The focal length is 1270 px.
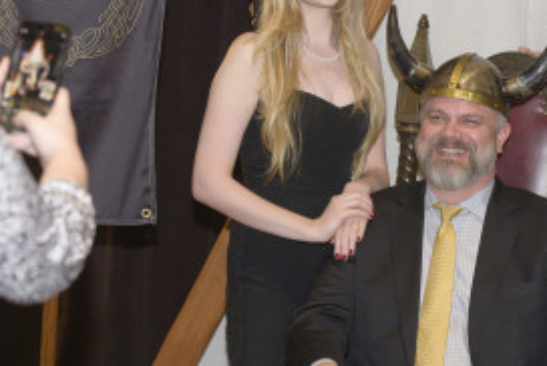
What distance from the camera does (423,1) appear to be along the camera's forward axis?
402cm

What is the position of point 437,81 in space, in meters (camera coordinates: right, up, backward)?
(0.42, 0.26, -3.26)

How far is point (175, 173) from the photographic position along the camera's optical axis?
14.1ft

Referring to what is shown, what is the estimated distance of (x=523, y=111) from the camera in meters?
3.67

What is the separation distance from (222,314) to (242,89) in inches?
37.1

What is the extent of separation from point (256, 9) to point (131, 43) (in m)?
0.40

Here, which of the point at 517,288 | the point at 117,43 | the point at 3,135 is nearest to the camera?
the point at 3,135

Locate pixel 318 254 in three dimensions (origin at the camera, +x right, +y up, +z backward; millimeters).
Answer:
(118, -186, -3325)

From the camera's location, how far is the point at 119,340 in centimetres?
438

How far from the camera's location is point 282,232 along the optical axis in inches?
127

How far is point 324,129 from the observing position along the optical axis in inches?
130

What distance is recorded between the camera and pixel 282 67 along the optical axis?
10.7 feet

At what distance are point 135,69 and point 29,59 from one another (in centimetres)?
202

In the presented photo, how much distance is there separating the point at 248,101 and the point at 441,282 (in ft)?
2.21

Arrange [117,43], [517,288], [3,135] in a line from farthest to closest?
[117,43] → [517,288] → [3,135]

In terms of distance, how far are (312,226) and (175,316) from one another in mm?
1254

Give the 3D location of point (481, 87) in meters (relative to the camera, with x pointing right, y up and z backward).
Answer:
(0.53, 0.24, -3.22)

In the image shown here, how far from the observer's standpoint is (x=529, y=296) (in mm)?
3115

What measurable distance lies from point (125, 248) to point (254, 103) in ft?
4.13

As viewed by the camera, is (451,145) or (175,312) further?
(175,312)

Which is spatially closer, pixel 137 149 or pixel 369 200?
pixel 369 200

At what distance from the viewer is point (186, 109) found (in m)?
4.27

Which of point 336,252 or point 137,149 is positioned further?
point 137,149
